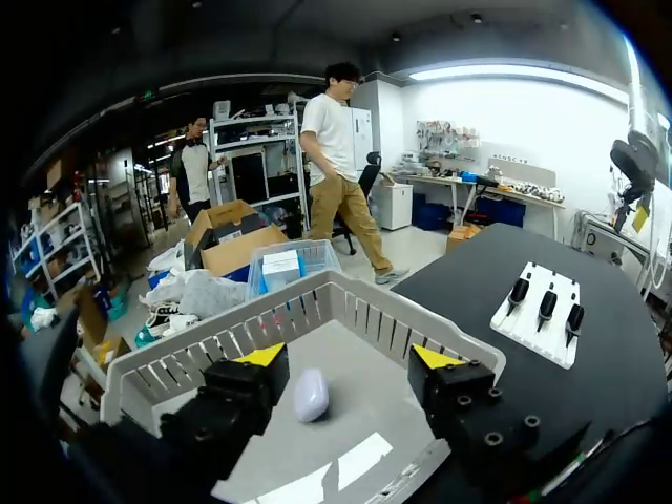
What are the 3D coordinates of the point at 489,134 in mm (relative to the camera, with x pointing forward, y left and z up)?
(2333, -1998, 1871)

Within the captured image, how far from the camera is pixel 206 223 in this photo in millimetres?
825

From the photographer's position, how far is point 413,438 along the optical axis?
0.154m

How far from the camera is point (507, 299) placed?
311mm

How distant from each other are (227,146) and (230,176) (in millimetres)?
402

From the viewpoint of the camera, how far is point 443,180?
262.9cm

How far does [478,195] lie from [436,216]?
0.688m

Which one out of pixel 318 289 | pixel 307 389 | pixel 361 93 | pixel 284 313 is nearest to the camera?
pixel 307 389

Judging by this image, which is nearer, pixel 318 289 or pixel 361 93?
pixel 318 289

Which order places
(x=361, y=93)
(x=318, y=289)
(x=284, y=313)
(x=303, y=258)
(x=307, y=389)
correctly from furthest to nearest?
(x=361, y=93) > (x=303, y=258) > (x=318, y=289) > (x=284, y=313) > (x=307, y=389)

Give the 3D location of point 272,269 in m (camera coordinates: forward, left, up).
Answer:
(0.545, 0.203, -0.013)

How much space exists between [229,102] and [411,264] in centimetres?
300.1

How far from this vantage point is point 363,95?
10.231ft

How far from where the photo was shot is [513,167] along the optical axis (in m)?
2.212

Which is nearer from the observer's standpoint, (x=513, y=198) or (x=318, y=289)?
(x=318, y=289)

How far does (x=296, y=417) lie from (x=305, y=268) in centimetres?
48.2

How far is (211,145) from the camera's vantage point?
6.466ft

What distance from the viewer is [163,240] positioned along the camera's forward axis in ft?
9.250

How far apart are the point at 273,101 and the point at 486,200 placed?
4.101 m

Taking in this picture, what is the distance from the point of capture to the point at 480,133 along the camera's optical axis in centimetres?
244.5

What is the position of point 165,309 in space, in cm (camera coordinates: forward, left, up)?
(57.6, 66.9, -16.1)

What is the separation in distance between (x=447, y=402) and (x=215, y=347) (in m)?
0.248

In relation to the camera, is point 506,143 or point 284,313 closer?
point 284,313
